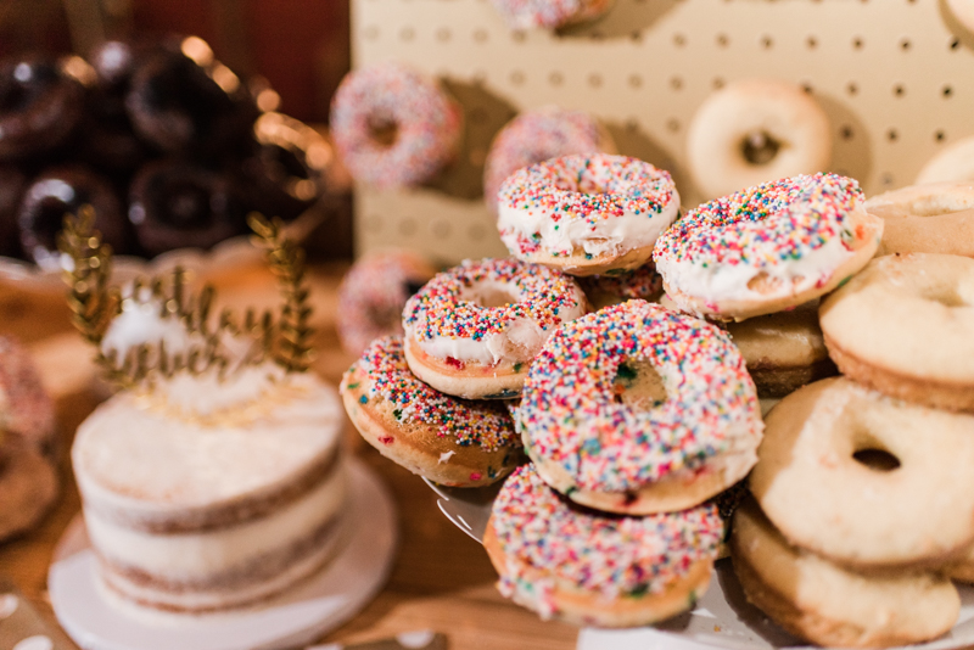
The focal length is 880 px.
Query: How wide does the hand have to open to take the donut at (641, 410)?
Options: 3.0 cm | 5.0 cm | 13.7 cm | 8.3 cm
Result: 8.3 cm
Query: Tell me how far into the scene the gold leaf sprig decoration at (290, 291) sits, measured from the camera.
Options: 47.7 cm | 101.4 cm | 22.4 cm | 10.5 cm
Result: 47.7 cm
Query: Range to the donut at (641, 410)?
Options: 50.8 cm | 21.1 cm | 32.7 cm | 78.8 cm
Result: 32.7 cm
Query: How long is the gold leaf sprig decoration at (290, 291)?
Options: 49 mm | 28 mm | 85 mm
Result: 85 mm
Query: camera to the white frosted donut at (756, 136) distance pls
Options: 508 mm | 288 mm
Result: 508 mm
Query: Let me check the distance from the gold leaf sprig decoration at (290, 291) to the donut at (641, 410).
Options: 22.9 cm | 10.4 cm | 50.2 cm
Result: 22.9 cm
